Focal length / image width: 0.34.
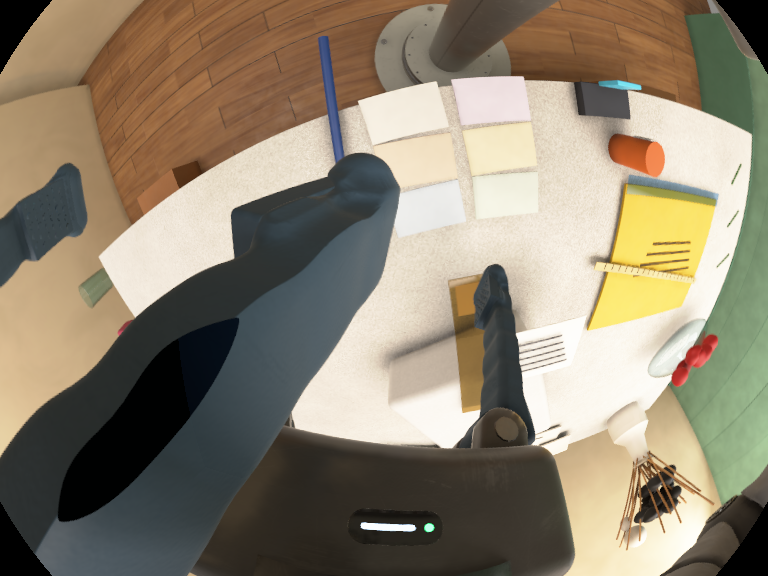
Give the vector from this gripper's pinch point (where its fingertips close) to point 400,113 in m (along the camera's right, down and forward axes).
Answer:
(0.019, -0.238, 0.154)

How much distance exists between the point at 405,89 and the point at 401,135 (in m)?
0.07

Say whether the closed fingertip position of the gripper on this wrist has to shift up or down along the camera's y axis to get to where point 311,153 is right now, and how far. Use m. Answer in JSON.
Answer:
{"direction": "up", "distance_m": 0.195}

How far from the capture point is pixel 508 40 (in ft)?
2.17

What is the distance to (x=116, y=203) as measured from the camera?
1.04 metres

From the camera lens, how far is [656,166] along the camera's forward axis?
229 millimetres

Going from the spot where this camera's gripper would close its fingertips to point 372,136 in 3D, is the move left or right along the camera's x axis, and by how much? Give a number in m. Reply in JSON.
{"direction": "left", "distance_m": 0.022}

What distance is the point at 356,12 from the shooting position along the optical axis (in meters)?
0.64

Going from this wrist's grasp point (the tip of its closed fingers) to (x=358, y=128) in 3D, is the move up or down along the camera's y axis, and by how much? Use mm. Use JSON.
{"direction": "up", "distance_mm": 222}

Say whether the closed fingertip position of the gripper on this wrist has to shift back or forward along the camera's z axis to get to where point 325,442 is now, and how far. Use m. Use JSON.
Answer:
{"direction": "back", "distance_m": 0.124}

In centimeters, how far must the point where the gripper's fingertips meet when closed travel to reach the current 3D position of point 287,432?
13.7

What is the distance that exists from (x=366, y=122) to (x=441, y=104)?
4.53 inches

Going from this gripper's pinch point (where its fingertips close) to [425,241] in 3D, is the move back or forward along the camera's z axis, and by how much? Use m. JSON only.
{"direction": "forward", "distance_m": 0.273}

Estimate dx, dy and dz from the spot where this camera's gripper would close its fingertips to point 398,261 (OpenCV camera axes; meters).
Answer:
(0.021, -0.030, 0.298)

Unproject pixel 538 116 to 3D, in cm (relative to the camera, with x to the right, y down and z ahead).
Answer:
(24.6, -27.3, 30.9)

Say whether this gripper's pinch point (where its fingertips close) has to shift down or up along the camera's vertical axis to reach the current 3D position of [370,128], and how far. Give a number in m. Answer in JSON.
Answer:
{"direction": "up", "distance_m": 0.220}

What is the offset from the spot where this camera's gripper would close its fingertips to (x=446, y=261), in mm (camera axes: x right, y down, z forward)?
(108, -30, 293)

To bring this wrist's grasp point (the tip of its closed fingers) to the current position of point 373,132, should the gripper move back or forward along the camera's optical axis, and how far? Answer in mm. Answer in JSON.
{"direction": "forward", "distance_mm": 173}

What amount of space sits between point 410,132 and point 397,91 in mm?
67

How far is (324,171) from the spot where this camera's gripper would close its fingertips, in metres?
0.29
